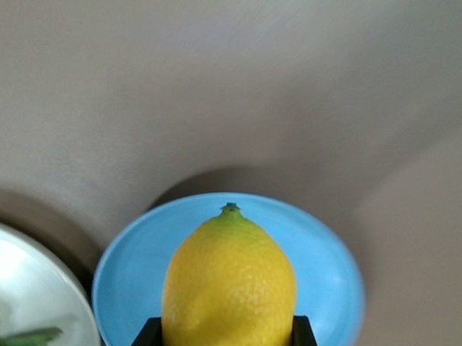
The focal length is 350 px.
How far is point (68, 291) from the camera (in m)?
0.28
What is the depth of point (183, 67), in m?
0.22
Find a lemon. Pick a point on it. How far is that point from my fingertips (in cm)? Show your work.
Where the fingertips would meet: at (228, 330), depth ≈ 16.4 cm
Lemon: at (229, 289), depth ≈ 14.3 cm
Forward = object depth - fingertip depth = 14.3 - 16.4 = -2.1 cm
Right of the fingertips ≈ 0.2 cm
Down from the fingertips ≈ -2.4 cm
Total distance = √(forward² + right² + down²) = √((-2.1)² + 0.2² + (-2.4)²) = 3.2 cm
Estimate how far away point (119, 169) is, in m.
0.25
